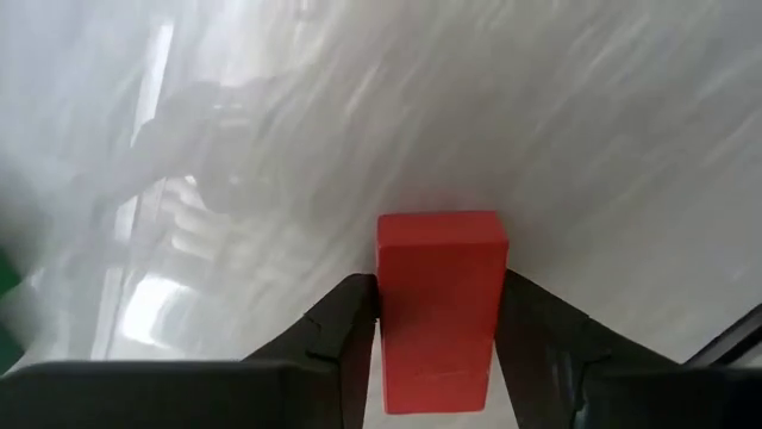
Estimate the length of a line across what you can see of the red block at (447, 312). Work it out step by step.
Physical size ≈ 2.7 cm
Opposite edges: (381, 312), (497, 312)
Size in the image = 497 - 381 = 116 px
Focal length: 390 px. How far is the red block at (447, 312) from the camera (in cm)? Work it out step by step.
Distance from the camera = focal length × physical size / size in the image = 390 × 2.7 / 116 = 9.1 cm
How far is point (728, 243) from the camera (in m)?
0.10
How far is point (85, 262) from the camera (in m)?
0.10
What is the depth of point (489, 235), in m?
0.09
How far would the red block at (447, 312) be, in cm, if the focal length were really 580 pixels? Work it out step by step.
Distance from the camera = focal length × physical size / size in the image = 580 × 2.7 / 116 = 13.5 cm
